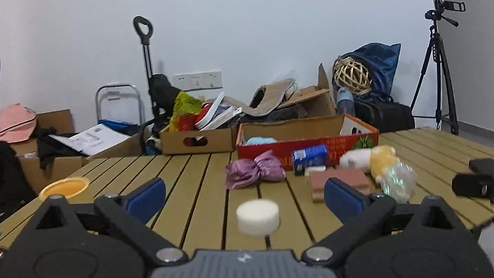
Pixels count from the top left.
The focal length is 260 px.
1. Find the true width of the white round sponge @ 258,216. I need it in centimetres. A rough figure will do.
Around 6 cm
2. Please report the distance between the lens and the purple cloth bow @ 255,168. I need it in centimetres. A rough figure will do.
Around 49 cm
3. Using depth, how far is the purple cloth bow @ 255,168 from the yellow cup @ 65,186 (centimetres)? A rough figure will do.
Around 36 cm
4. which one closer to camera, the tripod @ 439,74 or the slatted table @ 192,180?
The slatted table
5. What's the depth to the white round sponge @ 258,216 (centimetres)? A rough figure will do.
Around 33 cm
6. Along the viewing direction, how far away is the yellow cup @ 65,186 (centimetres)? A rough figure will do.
Around 36 cm
